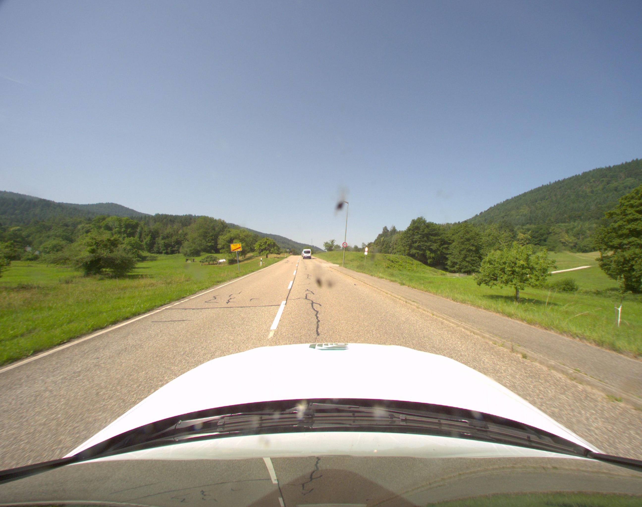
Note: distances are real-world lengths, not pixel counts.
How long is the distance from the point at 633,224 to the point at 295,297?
149 ft

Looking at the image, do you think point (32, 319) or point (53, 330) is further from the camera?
point (32, 319)

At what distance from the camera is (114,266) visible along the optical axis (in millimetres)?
43835

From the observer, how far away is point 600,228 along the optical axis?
1340 inches

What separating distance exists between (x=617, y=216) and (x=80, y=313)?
52.4 m

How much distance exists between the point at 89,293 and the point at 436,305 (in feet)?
40.7

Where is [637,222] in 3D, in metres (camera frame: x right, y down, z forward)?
(39.45, -3.74, 30.42)

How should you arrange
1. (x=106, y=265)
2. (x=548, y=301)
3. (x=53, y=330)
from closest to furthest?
(x=53, y=330), (x=548, y=301), (x=106, y=265)

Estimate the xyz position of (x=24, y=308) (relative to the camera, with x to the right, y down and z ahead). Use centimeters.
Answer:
(-904, 168, 721)

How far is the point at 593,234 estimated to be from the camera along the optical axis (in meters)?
34.3

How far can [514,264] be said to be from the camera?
2006cm

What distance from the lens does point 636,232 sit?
31468 mm

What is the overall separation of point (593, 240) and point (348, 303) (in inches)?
1819

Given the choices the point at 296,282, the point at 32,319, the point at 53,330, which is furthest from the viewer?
the point at 296,282

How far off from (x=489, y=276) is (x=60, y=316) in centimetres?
2576

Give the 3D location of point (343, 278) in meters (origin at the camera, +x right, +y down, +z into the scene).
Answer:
(1.12, 1.61, 14.58)

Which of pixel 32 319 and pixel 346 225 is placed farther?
pixel 346 225

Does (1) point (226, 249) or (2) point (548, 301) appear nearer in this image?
(2) point (548, 301)

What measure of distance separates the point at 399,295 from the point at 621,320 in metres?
19.3

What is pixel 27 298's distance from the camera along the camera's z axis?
8.42 meters

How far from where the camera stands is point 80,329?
493cm

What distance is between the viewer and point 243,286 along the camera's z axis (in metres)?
11.9

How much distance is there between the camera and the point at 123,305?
757cm
